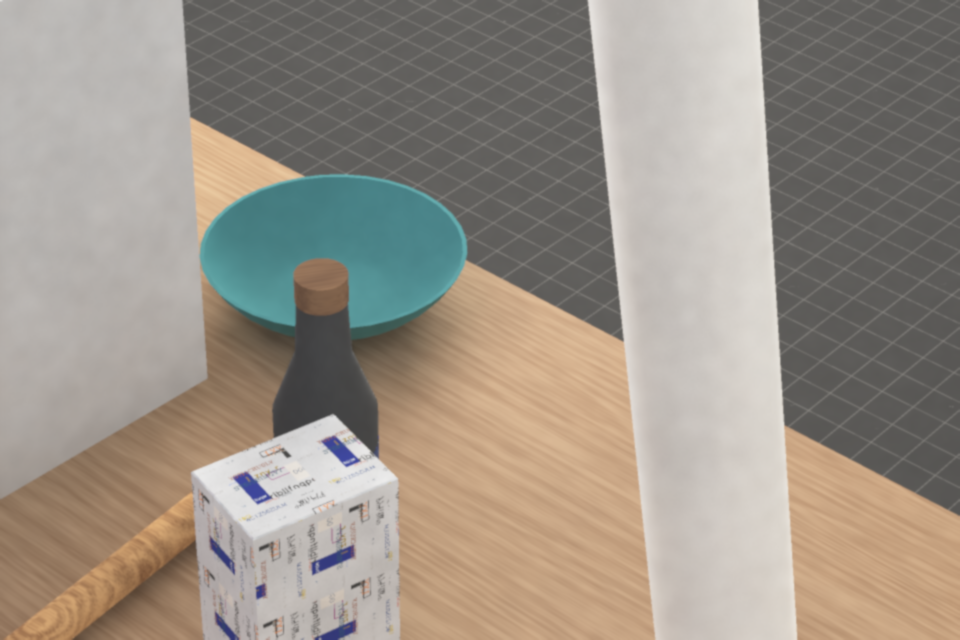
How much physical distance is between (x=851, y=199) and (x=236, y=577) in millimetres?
1827

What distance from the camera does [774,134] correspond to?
317.3 centimetres

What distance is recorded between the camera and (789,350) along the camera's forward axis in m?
2.82

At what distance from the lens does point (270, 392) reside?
1.69 meters

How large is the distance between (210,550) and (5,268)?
253mm

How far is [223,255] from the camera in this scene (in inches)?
69.49

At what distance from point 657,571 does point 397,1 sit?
2408mm

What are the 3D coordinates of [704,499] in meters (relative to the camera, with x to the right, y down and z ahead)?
(0.091, 0.073, 1.041)

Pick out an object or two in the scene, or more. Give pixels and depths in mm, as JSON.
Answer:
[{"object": "bowl", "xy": [347, 227], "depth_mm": 1814}]

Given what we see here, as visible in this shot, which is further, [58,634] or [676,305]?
[58,634]

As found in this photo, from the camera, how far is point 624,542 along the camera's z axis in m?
1.57

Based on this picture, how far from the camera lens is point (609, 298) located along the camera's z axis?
2896mm

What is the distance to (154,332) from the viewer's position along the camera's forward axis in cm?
163.9

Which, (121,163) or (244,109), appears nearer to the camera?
(121,163)

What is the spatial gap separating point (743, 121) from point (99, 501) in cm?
75.5

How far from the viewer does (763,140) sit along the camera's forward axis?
0.97 meters

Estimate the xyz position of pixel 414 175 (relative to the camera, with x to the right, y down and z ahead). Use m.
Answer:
(-0.079, -0.174, 3.091)

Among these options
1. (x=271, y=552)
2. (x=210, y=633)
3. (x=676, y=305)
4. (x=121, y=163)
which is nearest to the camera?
(x=676, y=305)
